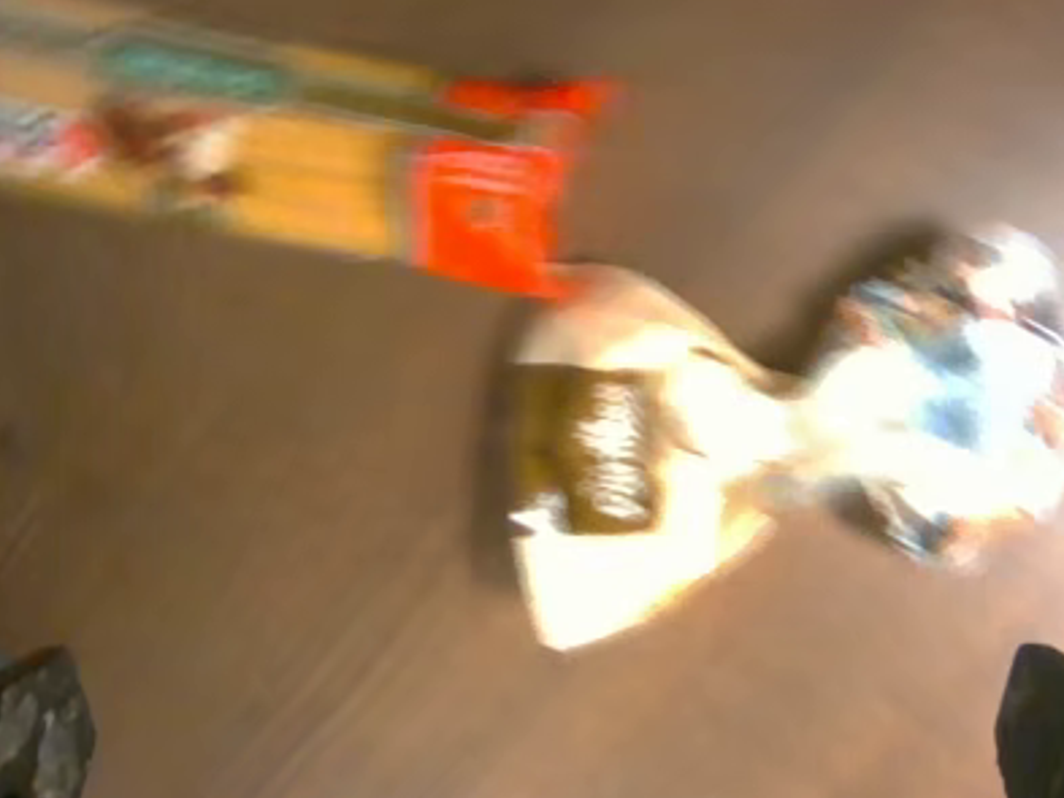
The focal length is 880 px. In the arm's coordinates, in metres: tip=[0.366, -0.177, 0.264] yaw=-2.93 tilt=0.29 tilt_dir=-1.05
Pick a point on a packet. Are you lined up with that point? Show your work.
Packet: at (6, 79)
Spot straight below the gripper: (610, 369)
Gap right in the image ~ -0.228 m
Gap up in the image ~ 0.106 m
Image right, in the arm's axes = (cos(yaw), sin(yaw)) = (cos(-2.93), sin(-2.93)) = (-0.978, -0.210)
Image up, in the arm's axes = (-sin(yaw), cos(yaw)) = (0.210, -0.978)
Move = gap right * image right + gap up * image up = -0.228 * (-0.978, -0.210) + 0.106 * (0.210, -0.978) = (0.245, -0.056) m
Goal = tip + move = (0.366, -0.177) + (0.245, -0.056) = (0.611, -0.233) m
Length of the move = sqrt(0.245**2 + (-0.056)**2) = 0.251 m
Lined up (within 0.02 m)? 0.251 >= 0.02, so no
